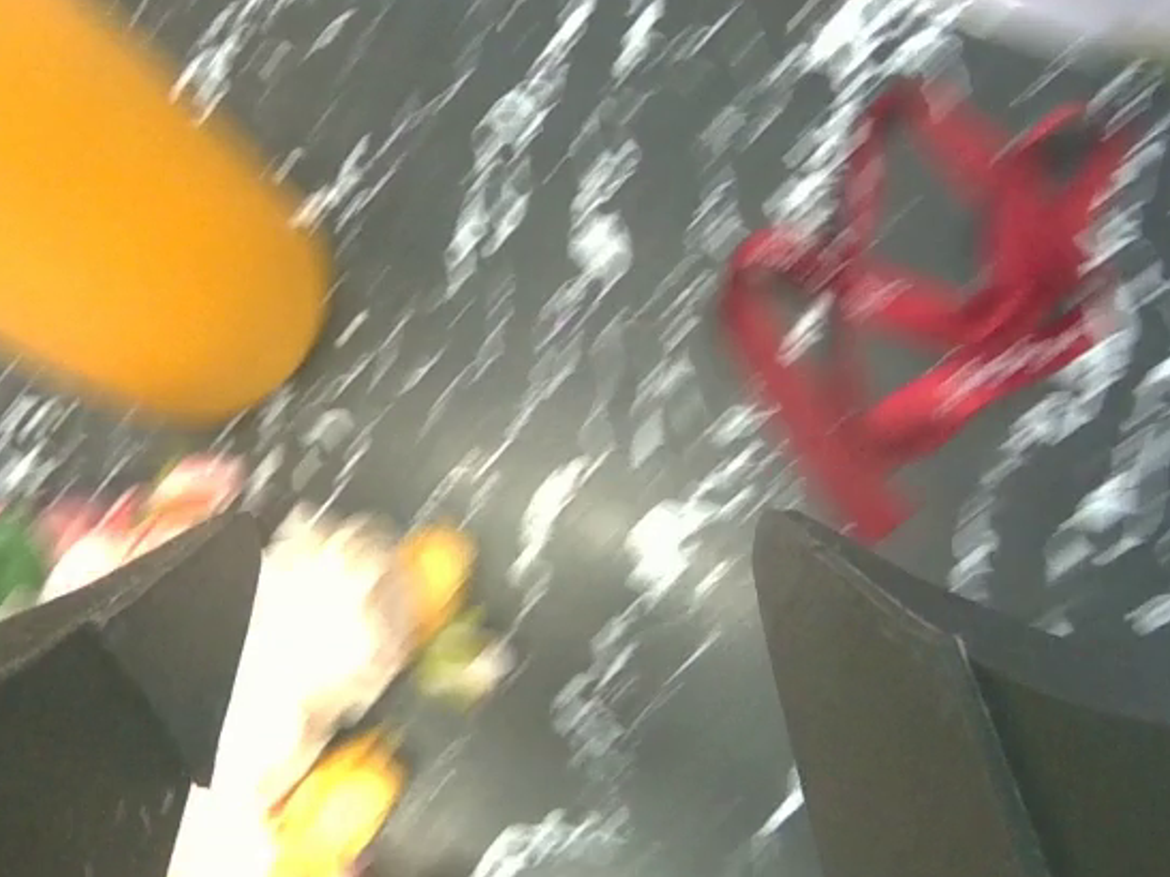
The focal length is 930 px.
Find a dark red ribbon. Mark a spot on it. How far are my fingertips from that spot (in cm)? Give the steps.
Where the fingertips would meet: pixel (468, 519), depth ~ 14.9 cm
Dark red ribbon: pixel (1010, 326), depth ~ 41.1 cm
Ahead = object depth - fingertip depth = 41.1 - 14.9 = 26.2 cm
Right of the fingertips ~ 22.8 cm
Down from the fingertips ~ -5.5 cm
Straight-line distance = sqrt(ahead**2 + right**2 + down**2) = sqrt(26.2**2 + 22.8**2 + (-5.5)**2) = 35.2 cm
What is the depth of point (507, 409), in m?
0.425
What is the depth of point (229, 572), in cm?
13.5
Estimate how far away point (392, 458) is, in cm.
42.6
